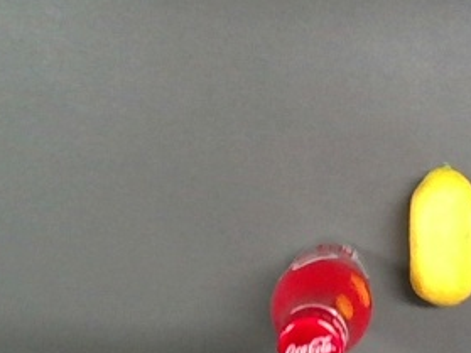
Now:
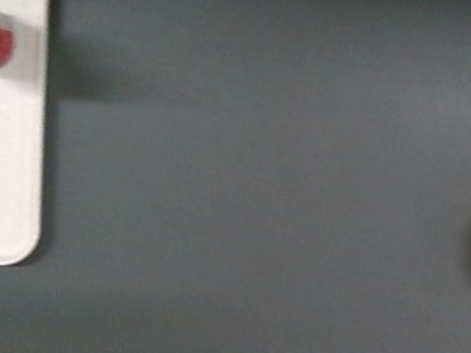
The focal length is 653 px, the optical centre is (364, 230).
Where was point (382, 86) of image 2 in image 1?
[264, 22]
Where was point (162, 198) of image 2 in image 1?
out of view
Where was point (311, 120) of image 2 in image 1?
[169, 68]
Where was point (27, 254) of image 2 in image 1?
out of view
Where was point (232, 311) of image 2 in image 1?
[68, 327]
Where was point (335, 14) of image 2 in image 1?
out of view
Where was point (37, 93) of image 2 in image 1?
out of view
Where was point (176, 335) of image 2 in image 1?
out of view
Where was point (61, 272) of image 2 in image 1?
out of view
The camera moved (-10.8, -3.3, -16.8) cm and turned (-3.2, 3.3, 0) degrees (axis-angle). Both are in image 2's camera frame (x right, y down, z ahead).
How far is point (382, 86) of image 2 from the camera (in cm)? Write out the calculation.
Match in image 1: (264, 22)
Lens distortion: small
Without the rotation = (264, 22) rotated by (3.2, -3.3, 0) degrees = (223, -21)
Disparity in x = 223 - 382 = -159 px
Pixels from centre = 223 - 364 = -141 px
Depth = (focal length * move right - pixels from centre * move ahead) / disparity = (653 * (-10.8) - (-141) * (-16.8)) / (-159) = (-7052.4 - 2368.8) / (-159) = -9421.2 / (-159) = 59.3 cm
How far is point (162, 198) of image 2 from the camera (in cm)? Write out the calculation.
Match in image 1: out of view, so can't triangulate
Depth by eye ~ 58.8 cm
